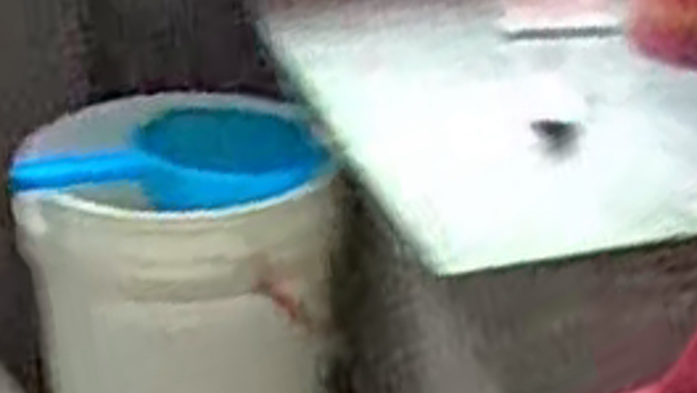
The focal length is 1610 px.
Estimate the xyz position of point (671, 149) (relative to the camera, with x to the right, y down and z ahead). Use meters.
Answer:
(0.262, -0.038, 1.353)

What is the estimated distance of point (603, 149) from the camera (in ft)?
4.38

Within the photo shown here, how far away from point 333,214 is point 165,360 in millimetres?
201

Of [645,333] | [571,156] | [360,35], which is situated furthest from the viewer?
[360,35]

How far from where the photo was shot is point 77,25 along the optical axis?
1716mm

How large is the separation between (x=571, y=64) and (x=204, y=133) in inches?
14.98

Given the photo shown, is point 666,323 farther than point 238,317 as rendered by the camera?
No

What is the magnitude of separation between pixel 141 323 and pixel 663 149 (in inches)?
18.01

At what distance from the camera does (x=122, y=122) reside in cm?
157.1

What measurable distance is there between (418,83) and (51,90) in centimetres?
67.6

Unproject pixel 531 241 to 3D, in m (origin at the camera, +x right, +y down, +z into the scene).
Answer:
(0.147, 0.037, 1.316)

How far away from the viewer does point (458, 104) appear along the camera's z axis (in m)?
1.41

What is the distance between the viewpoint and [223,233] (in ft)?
4.39

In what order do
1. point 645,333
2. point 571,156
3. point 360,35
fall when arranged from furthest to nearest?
point 360,35, point 571,156, point 645,333

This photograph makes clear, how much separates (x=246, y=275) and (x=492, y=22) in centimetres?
31.5

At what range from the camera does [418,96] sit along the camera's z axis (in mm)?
1407

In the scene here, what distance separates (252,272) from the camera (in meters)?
1.39

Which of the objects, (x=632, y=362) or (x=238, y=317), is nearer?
(x=632, y=362)

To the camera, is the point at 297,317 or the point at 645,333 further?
the point at 297,317

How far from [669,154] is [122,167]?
0.48 metres

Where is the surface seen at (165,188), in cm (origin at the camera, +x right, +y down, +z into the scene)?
(-16.8, -0.8, 147.0)

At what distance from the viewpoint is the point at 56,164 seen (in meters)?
1.39

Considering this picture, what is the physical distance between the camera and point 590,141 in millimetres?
1328
